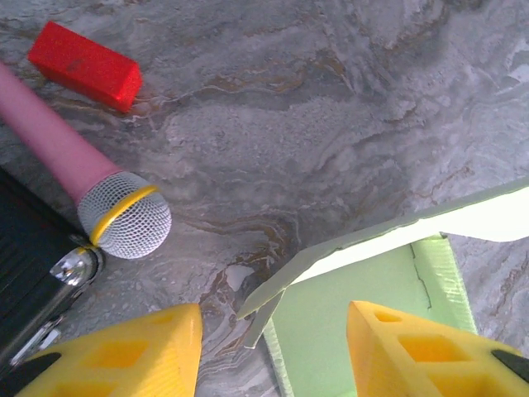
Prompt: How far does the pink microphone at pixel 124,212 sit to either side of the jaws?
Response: My estimate is 9cm left.

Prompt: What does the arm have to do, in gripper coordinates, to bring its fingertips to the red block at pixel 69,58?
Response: Move 13cm left, 6cm up and 16cm forward.

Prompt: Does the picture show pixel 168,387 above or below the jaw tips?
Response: Pixel 168,387 appears below the jaw tips in the picture.

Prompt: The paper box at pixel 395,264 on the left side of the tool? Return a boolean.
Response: False

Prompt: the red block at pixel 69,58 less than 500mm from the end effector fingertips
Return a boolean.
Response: True

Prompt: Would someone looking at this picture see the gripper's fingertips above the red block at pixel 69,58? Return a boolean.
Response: False.

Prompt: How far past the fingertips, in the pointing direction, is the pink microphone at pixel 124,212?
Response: That'd be 10cm.

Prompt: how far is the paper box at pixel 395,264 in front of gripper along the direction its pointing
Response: Estimated 16cm.

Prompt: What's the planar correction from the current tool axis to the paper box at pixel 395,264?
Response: It's 11cm right and 10cm down in the gripper's frame.

